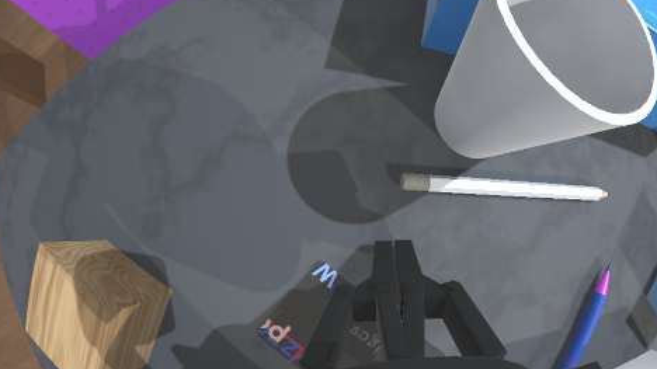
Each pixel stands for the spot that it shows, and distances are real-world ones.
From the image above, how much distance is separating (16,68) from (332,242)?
1391 millimetres

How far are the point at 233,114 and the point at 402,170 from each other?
95 millimetres

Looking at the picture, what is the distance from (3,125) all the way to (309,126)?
5.514 feet

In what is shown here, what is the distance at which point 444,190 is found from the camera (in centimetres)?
15.2

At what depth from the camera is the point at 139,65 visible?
0.18 meters

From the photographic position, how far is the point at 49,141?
177 mm

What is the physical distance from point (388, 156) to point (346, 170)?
23 mm

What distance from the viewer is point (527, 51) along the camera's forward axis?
0.06 meters

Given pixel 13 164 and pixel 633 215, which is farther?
pixel 13 164

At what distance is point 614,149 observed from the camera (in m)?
0.15

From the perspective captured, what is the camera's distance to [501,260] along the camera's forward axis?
152 millimetres

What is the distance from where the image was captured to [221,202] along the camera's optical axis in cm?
16.4

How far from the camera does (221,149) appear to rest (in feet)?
0.55

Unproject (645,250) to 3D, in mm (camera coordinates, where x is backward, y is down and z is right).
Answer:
(-144, 49, 218)

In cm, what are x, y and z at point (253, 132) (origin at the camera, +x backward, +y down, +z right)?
(-16.7, -2.7, -4.0)
